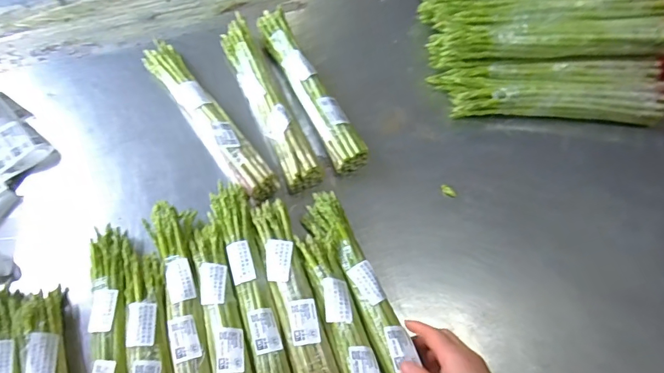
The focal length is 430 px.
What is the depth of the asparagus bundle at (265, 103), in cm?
61.1
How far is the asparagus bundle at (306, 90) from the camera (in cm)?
61.6
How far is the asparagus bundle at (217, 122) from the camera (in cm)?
60.5
